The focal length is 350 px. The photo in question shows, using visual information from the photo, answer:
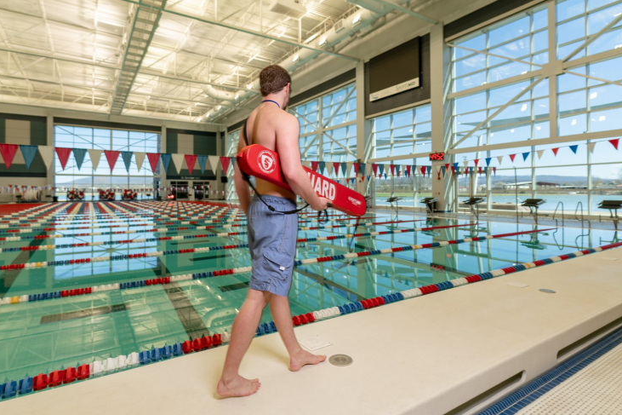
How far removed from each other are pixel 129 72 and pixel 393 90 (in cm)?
1170

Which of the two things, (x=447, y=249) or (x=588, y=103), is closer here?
(x=447, y=249)

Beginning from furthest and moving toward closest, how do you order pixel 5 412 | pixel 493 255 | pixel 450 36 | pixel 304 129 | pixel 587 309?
1. pixel 304 129
2. pixel 450 36
3. pixel 493 255
4. pixel 587 309
5. pixel 5 412

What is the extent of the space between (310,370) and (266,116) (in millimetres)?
1051

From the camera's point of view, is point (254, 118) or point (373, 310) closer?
point (254, 118)

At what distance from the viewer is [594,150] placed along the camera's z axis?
9685 mm

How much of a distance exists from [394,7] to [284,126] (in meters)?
11.2

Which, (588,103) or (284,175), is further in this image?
(588,103)

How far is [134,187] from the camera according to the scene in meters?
26.3

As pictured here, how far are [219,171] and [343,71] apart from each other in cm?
1625

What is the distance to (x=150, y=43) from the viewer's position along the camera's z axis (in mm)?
14057

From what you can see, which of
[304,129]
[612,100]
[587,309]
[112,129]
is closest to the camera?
[587,309]

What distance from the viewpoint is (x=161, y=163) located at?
25679mm

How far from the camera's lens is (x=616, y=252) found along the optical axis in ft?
13.7

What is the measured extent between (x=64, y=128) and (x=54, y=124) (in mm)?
565

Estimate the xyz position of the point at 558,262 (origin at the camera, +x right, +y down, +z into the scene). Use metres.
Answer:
(2.56, 0.56, 3.67)

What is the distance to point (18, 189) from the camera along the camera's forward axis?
22.6m

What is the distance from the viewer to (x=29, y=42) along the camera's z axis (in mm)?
15096

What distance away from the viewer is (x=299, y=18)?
1350 centimetres

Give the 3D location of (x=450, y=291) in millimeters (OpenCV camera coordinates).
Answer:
(1049, 623, 2677)

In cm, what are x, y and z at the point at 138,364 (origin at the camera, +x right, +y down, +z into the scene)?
(-89, 80, 185)

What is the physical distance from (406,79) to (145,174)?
69.1 feet

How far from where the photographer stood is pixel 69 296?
319 centimetres
